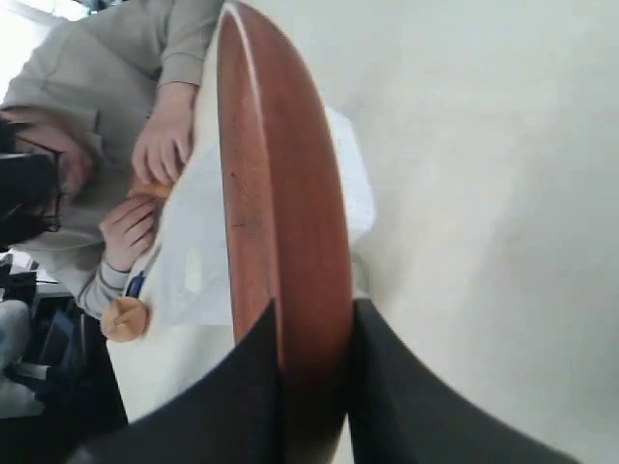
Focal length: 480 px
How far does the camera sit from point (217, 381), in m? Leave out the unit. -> 0.077
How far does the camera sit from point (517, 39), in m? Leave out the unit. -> 0.302
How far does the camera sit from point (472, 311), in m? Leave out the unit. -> 0.273
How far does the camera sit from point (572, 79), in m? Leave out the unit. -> 0.266
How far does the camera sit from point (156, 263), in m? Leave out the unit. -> 0.738
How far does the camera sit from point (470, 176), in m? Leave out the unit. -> 0.301
